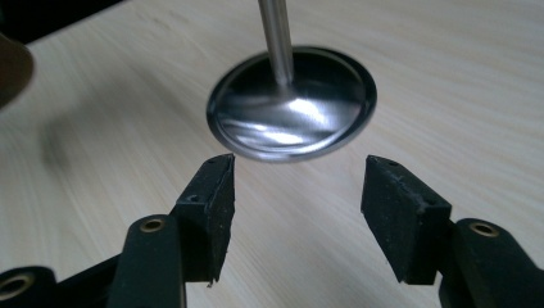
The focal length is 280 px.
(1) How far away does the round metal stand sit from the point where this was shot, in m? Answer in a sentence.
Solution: The camera sees the round metal stand at a depth of 0.236 m.
